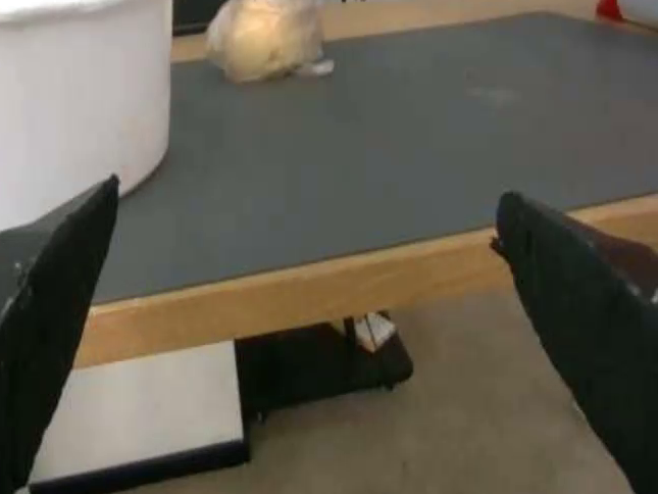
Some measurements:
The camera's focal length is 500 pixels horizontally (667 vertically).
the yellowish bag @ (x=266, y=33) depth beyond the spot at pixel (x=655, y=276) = 36.0 cm
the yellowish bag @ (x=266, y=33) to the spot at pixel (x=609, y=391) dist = 41.1 cm
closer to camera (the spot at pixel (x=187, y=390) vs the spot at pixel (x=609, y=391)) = the spot at pixel (x=609, y=391)
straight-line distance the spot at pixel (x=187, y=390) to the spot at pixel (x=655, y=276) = 109.1 cm
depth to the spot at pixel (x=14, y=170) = 24.2 cm
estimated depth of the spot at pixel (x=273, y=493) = 112.9 cm
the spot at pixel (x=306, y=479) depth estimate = 115.7 cm
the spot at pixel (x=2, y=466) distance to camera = 7.9 cm
